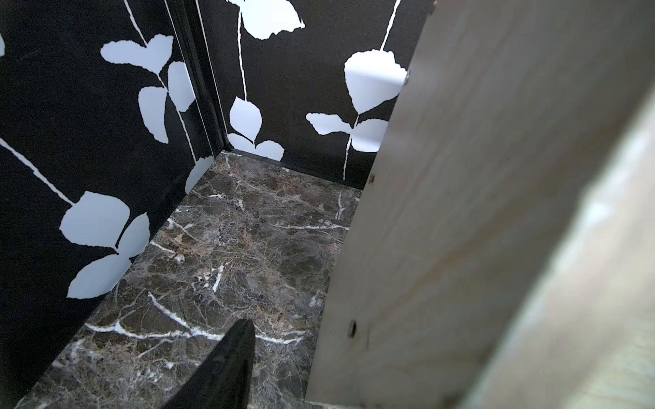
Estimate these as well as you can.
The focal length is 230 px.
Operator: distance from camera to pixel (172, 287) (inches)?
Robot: 13.4
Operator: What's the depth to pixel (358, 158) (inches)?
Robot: 18.3
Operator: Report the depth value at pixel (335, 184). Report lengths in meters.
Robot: 0.497
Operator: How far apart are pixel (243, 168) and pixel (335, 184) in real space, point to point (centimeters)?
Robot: 20.1
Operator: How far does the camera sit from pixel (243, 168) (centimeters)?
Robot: 49.4
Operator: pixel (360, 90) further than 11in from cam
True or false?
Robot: True
